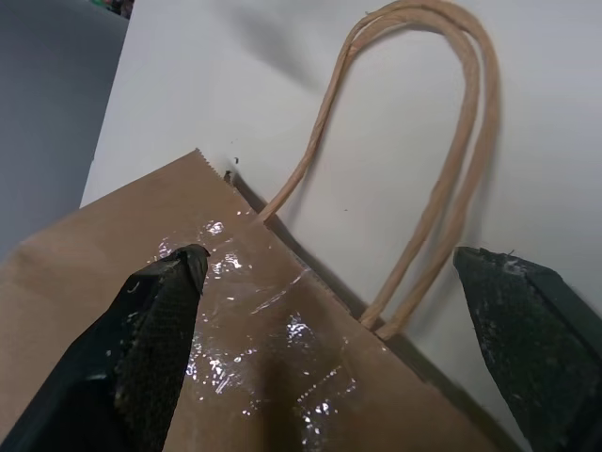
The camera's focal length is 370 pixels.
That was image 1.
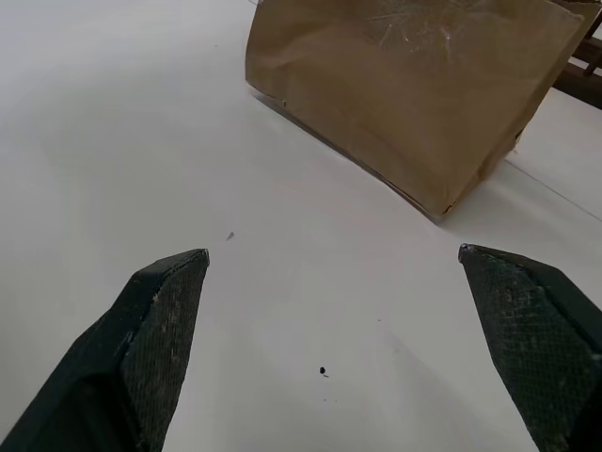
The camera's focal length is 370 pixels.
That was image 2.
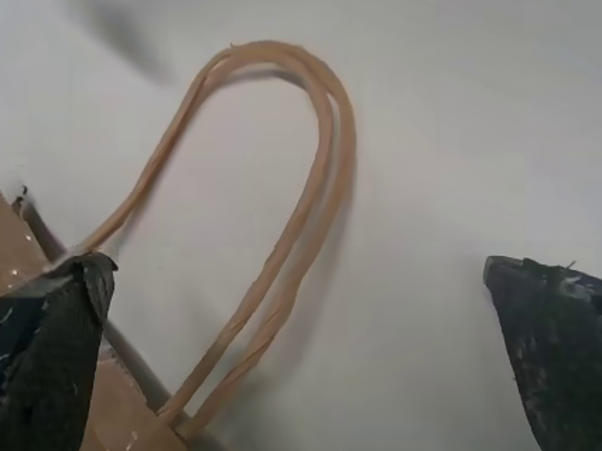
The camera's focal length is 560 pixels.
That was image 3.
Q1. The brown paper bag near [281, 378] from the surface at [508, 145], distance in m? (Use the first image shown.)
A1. The Euclidean distance from the brown paper bag near [281, 378] to the surface at [508, 145] measures 0.086 metres.

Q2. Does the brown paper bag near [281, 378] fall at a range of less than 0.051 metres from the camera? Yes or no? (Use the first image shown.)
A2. no

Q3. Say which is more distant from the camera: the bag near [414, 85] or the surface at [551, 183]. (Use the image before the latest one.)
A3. Between the bag near [414, 85] and the surface at [551, 183], the greater distance from the camera belongs to the surface at [551, 183].

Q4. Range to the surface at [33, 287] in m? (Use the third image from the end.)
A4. By my estimate, the surface at [33, 287] is 0.158 metres from the camera.

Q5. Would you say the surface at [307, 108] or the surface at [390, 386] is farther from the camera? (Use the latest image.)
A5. For the surface at [307, 108] versus the surface at [390, 386], the deeper object is the surface at [307, 108].

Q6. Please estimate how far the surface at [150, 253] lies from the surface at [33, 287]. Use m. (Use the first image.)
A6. Going straight from the surface at [150, 253] to the surface at [33, 287] covers 0.057 metres.

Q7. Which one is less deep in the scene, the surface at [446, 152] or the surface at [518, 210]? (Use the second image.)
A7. Of the two, the surface at [446, 152] and the surface at [518, 210], the one nearest the camera is the surface at [446, 152].

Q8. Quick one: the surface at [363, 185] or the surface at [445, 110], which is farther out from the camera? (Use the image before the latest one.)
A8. When the surface at [445, 110] and the surface at [363, 185] are compared by camera distance, the farther is the surface at [363, 185].

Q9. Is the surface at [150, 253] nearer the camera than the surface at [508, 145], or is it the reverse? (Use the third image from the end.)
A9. Of the surface at [508, 145] and the surface at [150, 253], the one nearer the lens is the surface at [508, 145].

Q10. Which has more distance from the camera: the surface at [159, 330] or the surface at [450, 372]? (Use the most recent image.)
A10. Depth comparison of the surface at [450, 372] and the surface at [159, 330]: the farther is the surface at [159, 330].

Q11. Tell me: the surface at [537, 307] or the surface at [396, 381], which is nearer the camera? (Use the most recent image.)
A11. Between the surface at [537, 307] and the surface at [396, 381], the one more in the foreground is the surface at [537, 307].

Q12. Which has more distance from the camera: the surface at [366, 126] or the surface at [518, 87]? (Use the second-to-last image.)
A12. In terms of distance to the camera, between the surface at [518, 87] and the surface at [366, 126] the larger belongs to the surface at [366, 126].

